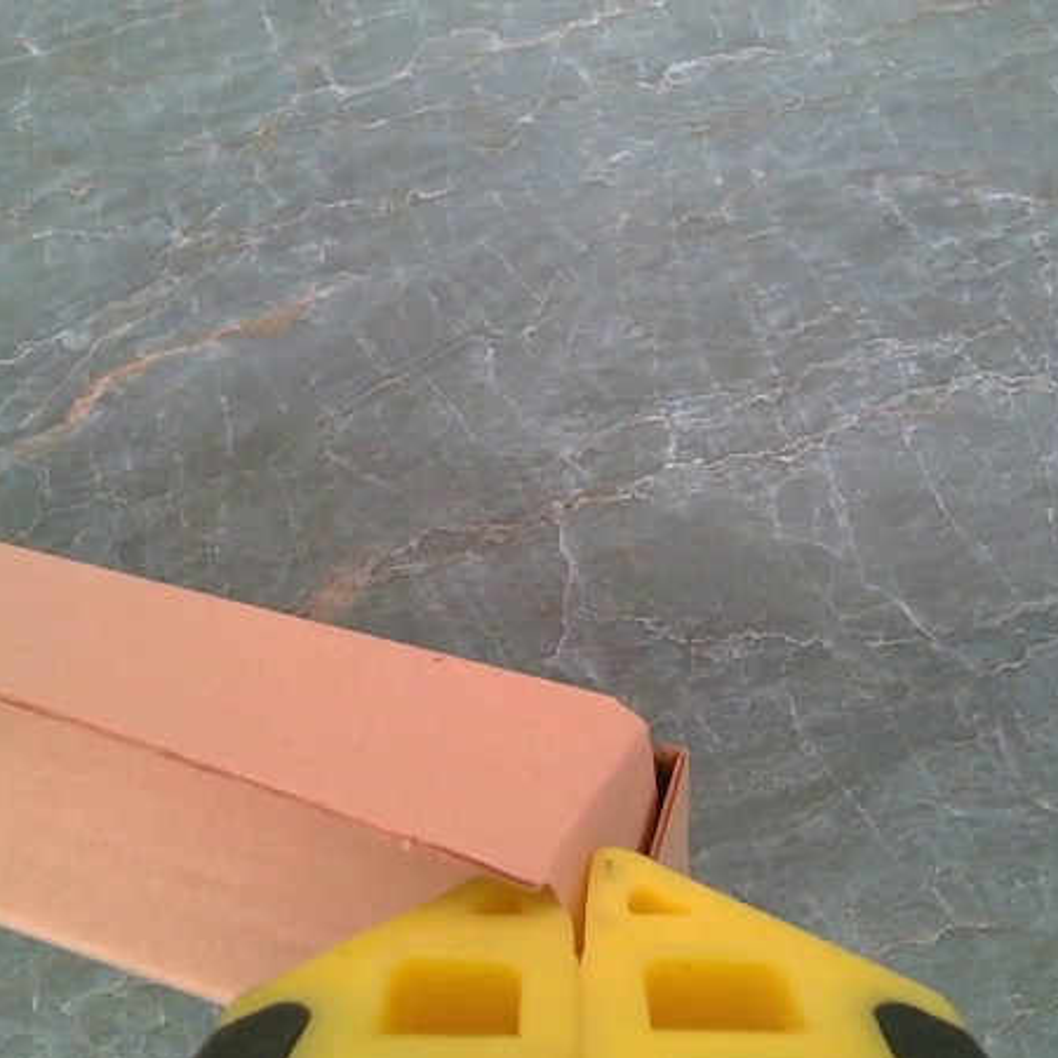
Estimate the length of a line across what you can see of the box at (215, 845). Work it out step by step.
True size ≈ 4.3 cm
Endpoints: (180, 985), (274, 614)
Size in the image = √((274 − 180)² + (985 − 614)²) = 383 px
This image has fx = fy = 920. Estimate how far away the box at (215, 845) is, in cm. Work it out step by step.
Depth = focal length × true size ÷ size in the image = 920 × 4.3 ÷ 383 = 10.3 cm
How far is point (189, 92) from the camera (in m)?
0.340
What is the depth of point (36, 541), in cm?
26.2
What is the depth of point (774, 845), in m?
0.199
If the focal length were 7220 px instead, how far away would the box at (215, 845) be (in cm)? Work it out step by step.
Depth = focal length × true size ÷ size in the image = 7220 × 4.3 ÷ 383 = 81.1 cm
